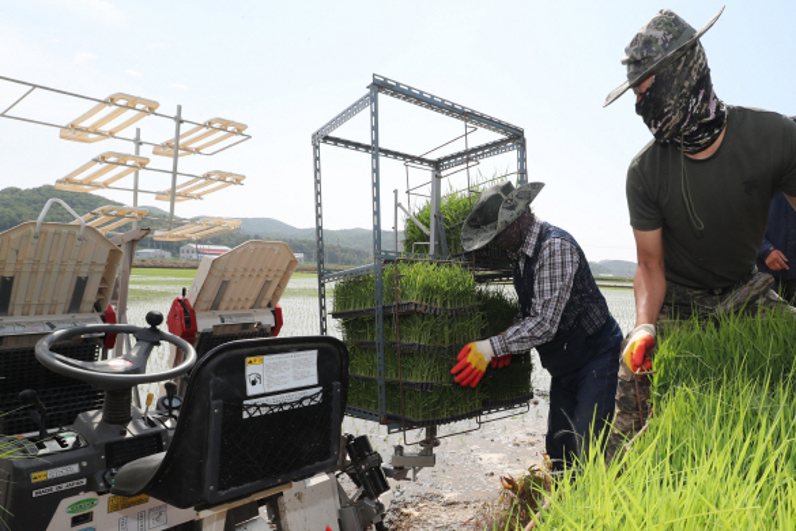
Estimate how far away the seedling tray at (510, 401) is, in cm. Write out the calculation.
Edge pixels: (481, 405), (532, 398)
Real size ≈ 35.4 cm
Apparent size = √((532 - 481)² + (405 - 398)²) = 51 px
Focal length ≈ 520 px
Depth = focal length × real size / apparent size = 520 × 35.4 / 51 = 360.9 cm
